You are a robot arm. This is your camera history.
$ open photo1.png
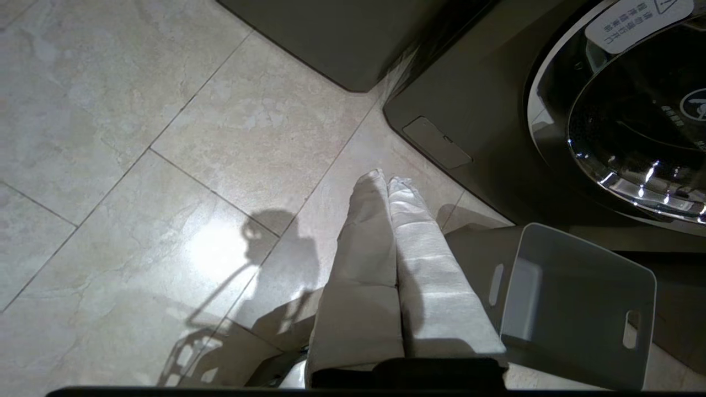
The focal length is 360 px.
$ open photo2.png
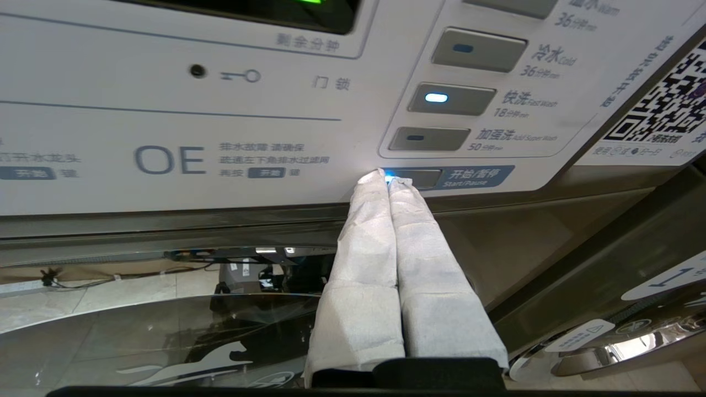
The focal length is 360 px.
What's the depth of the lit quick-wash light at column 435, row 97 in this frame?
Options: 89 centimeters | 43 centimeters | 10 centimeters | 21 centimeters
10 centimeters
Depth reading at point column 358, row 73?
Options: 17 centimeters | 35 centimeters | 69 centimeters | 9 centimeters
9 centimeters
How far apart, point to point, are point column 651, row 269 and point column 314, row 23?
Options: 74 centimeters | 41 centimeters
41 centimeters
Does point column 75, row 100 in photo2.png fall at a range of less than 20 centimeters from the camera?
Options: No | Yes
Yes
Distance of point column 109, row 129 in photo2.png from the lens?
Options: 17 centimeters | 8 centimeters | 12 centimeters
8 centimeters
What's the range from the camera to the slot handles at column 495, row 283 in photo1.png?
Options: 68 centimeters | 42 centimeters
68 centimeters
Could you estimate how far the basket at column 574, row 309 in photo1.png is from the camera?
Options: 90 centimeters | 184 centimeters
90 centimeters
